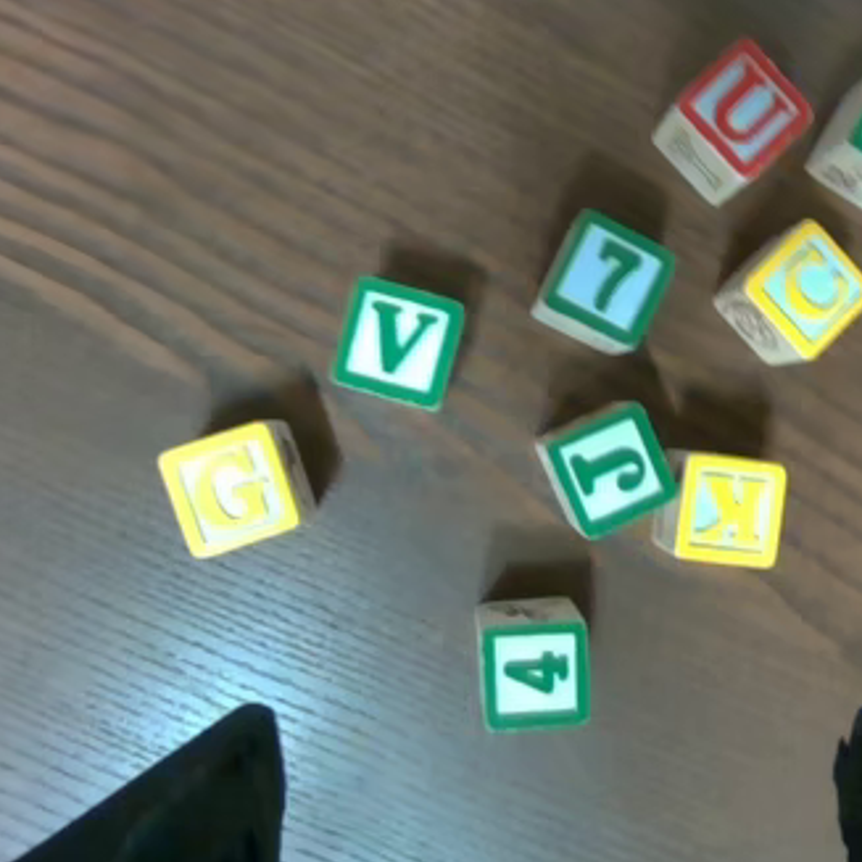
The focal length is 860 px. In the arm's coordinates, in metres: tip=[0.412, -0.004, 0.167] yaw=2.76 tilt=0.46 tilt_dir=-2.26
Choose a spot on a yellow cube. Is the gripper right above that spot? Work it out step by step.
Yellow cube: pixel (235, 478)
Where the gripper would land: (468, 550)
Error right in the image ~ -0.064 m
Error up in the image ~ 0.024 m
Image right, in the arm's axes = (cos(yaw), sin(yaw)) = (cos(2.76), sin(2.76)) = (-0.928, 0.372)
Image up, in the arm's axes = (-sin(yaw), cos(yaw)) = (-0.372, -0.928)
Move = error right * image right + error up * image up = -0.064 * (-0.928, 0.372) + 0.024 * (-0.372, -0.928) = (0.050, -0.046) m
Goal = tip + move = (0.412, -0.004) + (0.050, -0.046) = (0.462, -0.050) m
Length of the move = sqrt(0.050**2 + (-0.046)**2) = 0.068 m
Lined up (within 0.02 m)? 0.068 >= 0.02, so no
